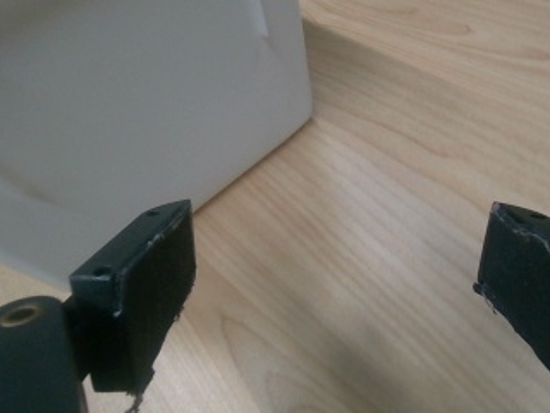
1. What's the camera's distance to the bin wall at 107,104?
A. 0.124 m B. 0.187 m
A.
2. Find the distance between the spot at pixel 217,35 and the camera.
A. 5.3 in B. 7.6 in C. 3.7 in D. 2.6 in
A.
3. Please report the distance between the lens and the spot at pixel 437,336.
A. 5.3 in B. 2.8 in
A.
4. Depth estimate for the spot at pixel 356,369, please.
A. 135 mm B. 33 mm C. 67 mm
A.
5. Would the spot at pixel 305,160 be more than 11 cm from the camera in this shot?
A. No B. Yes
B.
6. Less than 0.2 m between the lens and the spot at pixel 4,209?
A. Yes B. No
A.
